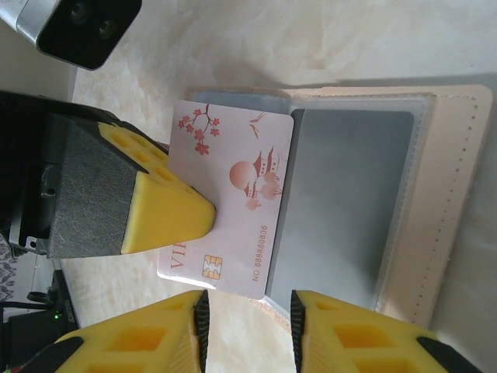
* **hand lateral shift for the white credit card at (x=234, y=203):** left 0.7 centimeters
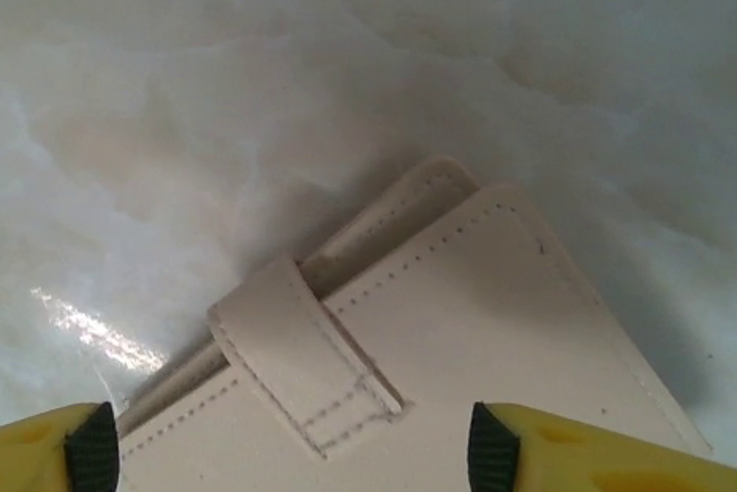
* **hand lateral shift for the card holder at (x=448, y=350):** right 3.1 centimeters
